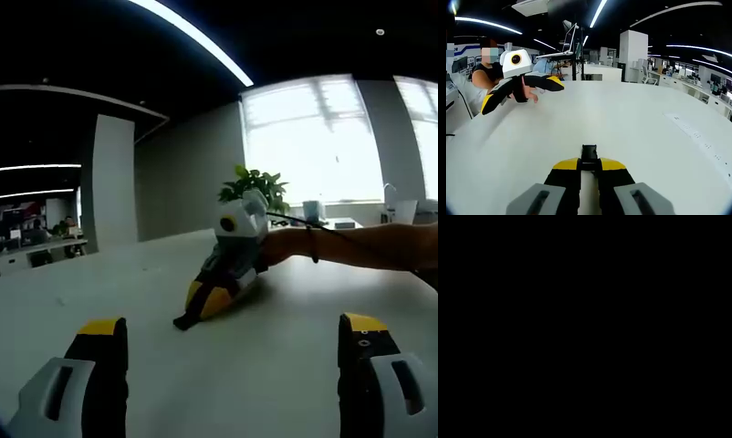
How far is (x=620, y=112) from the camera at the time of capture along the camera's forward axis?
0.929 ft

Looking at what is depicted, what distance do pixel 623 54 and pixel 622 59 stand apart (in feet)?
0.843

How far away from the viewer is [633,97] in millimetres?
409

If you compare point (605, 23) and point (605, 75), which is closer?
point (605, 75)

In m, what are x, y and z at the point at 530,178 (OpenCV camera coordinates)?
(-0.073, 0.087, 0.099)

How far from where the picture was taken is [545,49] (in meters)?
5.107

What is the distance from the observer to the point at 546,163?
126mm

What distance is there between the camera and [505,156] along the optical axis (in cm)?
12.1

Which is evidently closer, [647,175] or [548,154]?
[647,175]

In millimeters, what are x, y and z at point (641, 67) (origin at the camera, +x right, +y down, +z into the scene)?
(1883, -1461, 3423)

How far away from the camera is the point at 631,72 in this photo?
4.229 meters

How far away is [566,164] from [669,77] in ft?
9.621

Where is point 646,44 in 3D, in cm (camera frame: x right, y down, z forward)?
(254.8, -282.7, 377.1)

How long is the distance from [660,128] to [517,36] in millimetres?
6102

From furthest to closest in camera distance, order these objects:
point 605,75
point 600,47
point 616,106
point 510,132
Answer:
point 600,47 → point 605,75 → point 616,106 → point 510,132

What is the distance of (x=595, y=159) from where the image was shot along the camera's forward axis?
0.380 ft

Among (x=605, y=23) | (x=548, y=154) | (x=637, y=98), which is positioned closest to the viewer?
(x=548, y=154)

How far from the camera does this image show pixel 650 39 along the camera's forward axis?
13.140 feet

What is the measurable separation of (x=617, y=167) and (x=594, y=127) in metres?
0.129

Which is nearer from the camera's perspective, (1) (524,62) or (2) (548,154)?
(2) (548,154)

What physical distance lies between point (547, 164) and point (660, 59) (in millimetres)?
6555

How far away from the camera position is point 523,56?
0.206 metres

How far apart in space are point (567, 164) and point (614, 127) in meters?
0.146
